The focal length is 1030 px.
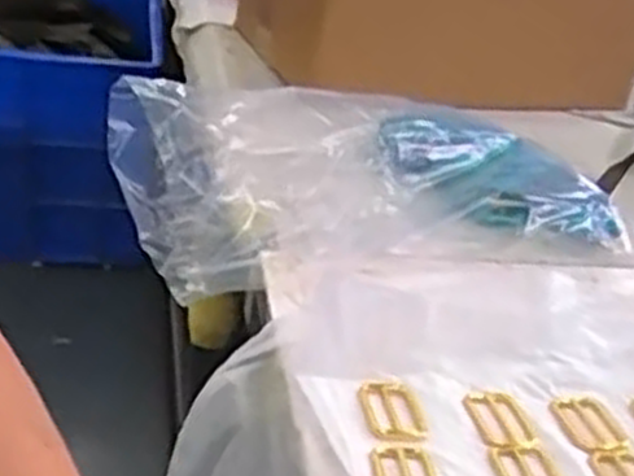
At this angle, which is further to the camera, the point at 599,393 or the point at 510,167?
the point at 510,167

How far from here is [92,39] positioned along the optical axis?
2483 mm

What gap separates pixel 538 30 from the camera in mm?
1206

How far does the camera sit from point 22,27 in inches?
99.48

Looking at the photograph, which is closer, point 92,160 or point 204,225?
point 204,225

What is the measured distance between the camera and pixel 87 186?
208.2 cm

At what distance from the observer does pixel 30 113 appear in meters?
2.028

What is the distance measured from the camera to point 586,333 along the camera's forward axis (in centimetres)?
62.3

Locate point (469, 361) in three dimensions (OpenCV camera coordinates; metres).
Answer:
(0.088, 0.071, 0.591)

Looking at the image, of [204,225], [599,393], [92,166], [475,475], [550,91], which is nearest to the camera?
[475,475]

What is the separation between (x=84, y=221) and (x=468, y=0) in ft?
3.602

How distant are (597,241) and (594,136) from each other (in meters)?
0.324

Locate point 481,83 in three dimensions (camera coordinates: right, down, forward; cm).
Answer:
(21.5, -20.2, 134.3)

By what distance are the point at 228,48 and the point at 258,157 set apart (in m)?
0.335

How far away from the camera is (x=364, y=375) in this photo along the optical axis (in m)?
0.571

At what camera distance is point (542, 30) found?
1.202 meters

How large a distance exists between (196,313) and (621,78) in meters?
0.561

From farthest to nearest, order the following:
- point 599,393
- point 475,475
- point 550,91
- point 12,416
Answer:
point 550,91 → point 599,393 → point 475,475 → point 12,416

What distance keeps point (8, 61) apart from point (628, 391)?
1.659 meters

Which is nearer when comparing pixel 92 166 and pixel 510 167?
pixel 510 167

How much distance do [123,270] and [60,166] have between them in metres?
0.248

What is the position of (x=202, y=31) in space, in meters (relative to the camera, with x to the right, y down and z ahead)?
(-0.129, -0.233, 1.157)

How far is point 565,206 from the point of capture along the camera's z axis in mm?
762
